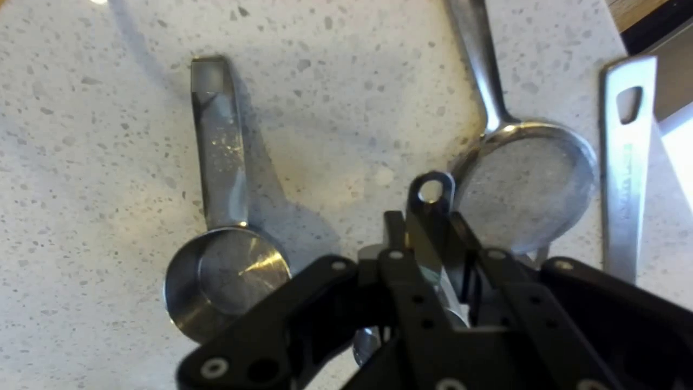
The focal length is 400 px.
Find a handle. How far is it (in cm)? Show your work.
Location: (213, 91)
Edges: (210, 57), (229, 226)
Span in the image = √((229 - 210)² + (226 - 57)²) = 170 px
Physical span ≈ 7.0 cm
Depth = focal length × physical span / span in the image = 400 × 7.0 / 170 = 16.5 cm
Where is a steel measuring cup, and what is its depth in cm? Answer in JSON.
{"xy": [227, 270], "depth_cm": 20.2}
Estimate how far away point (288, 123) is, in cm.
17.6
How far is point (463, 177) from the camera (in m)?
0.185
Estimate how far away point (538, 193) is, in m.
0.190
